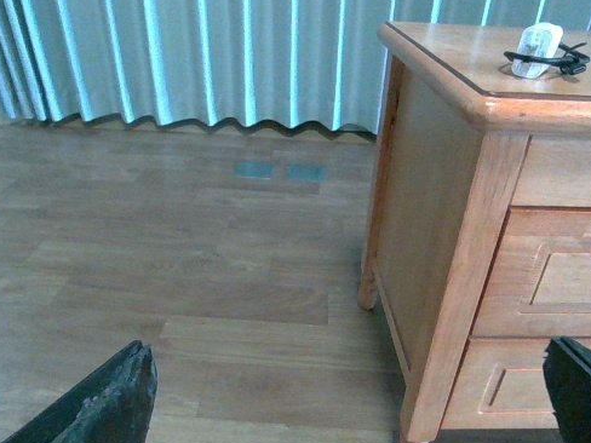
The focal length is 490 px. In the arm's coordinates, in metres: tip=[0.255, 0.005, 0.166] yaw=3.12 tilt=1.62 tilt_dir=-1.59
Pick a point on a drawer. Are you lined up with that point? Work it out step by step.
Drawer: pixel (574, 274)
Going straight down, the gripper lands: below the picture
Gap right in the picture ≈ 0.255 m
Gap up in the picture ≈ 0.317 m
Picture right, in the arm's axes = (cos(yaw), sin(yaw)) = (cos(3.12), sin(3.12)) = (-1.000, 0.022)
Picture up, in the arm's axes = (-sin(yaw), cos(yaw)) = (-0.022, -1.000)
Move = gap right × picture right + gap up × picture up = 0.255 × (-1.000, 0.022) + 0.317 × (-0.022, -1.000) = (-0.262, -0.311) m
Target = tip + move = (0.255, 0.005) + (-0.262, -0.311) = (-0.007, -0.306) m
Distance to move = √((-0.262)² + (-0.311)²) = 0.407 m
Lined up (within 0.02 m)? 0.407 ≥ 0.02, so no
